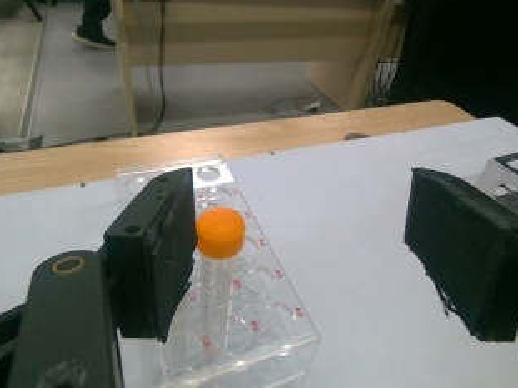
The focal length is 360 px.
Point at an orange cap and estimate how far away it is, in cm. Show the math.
Position in the image: (219, 223)
Edge pixels: (220, 208), (220, 258)
Apparent size = 258 − 208 = 50 px
True size ≈ 2.1 cm
Distance = focal length × true size ÷ apparent size = 360 × 2.1 ÷ 50 = 15.1 cm
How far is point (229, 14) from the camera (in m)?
1.404
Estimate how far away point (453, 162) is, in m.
0.445
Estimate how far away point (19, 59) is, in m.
2.137
